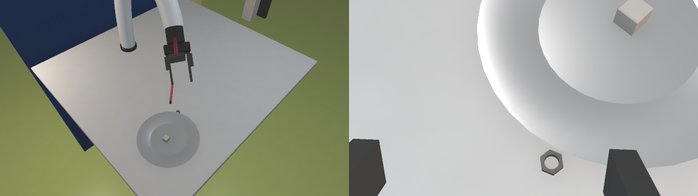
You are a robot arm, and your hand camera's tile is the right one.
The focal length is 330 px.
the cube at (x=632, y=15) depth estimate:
26.1 centimetres
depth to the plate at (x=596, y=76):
26.7 centimetres
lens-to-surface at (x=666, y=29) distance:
27.8 centimetres
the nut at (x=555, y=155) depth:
24.2 centimetres
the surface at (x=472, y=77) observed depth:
27.8 centimetres
